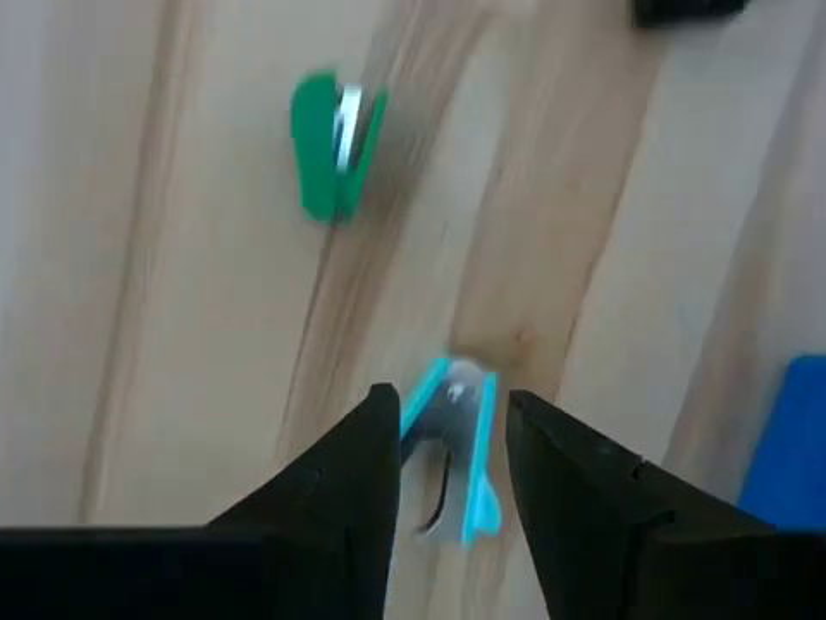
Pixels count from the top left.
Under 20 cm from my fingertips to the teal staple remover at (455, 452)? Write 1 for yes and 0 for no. 1
